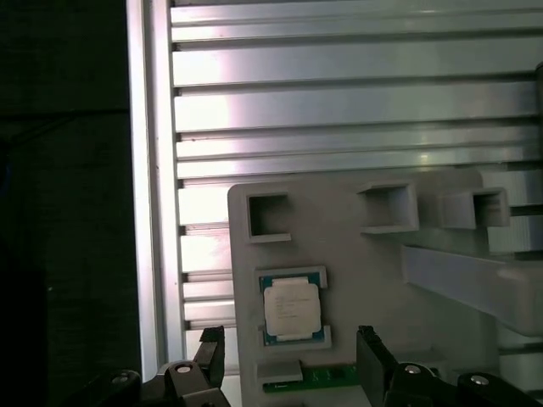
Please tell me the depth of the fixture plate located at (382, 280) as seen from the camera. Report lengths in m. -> 0.280 m
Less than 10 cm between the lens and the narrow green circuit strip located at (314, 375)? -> no
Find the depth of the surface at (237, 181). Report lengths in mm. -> 290 mm
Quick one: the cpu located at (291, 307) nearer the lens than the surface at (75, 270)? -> yes
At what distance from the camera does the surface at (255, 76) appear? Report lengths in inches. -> 11.5 in
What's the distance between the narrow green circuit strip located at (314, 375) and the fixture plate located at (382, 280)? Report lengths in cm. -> 9.4 cm
